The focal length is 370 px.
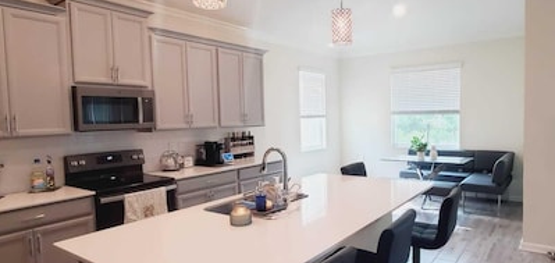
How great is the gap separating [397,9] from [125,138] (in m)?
3.71

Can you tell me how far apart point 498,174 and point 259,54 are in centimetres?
352

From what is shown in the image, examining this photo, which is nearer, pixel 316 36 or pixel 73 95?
pixel 73 95

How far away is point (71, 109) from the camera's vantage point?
3.25 meters

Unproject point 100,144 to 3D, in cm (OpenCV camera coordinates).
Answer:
(-169, 12, 374)

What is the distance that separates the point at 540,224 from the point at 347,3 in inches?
133

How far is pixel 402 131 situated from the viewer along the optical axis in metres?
6.52

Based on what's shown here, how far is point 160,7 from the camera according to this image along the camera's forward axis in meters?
4.28

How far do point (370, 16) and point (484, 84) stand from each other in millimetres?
2171

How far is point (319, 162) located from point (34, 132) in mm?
4587

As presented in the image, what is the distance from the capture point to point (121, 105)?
142 inches

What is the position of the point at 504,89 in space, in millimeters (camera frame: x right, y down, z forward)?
(3512, -645, 5344)

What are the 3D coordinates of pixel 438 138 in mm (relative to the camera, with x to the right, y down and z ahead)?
(2804, 119, 6085)

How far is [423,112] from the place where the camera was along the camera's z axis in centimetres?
621

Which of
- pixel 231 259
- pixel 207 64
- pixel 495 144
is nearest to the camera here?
pixel 231 259

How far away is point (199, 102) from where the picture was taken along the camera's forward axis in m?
4.29

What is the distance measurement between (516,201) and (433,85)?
7.34ft

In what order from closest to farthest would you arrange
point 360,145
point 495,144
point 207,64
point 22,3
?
point 22,3 → point 207,64 → point 495,144 → point 360,145

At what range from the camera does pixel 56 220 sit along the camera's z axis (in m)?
2.87

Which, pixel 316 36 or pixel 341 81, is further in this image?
pixel 341 81

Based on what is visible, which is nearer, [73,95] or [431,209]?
[73,95]

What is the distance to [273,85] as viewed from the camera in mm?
5753

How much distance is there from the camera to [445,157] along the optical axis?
525 centimetres
